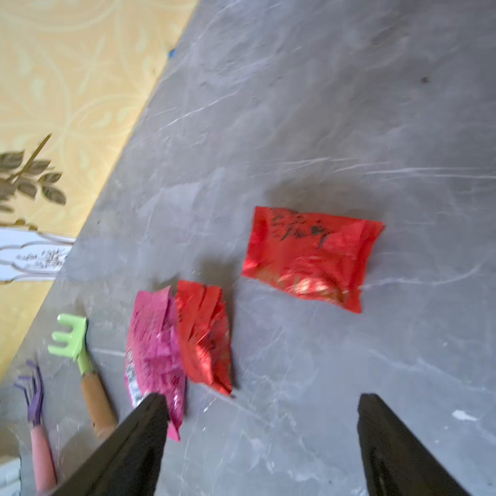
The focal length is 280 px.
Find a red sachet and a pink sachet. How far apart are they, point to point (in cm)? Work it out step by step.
Red sachet: at (308, 253), depth ≈ 17.9 cm
Pink sachet: at (153, 364), depth ≈ 26.8 cm
Gap across the image ≈ 16.5 cm
Depth gap = 26.8 − 17.9 = 8.9 cm
Total distance = √(gap across the image² + depth gap²) = √(16.5² + 8.9²) = 18.7 cm
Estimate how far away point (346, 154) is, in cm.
20.2
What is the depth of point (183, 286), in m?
0.253
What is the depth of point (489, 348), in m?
0.148
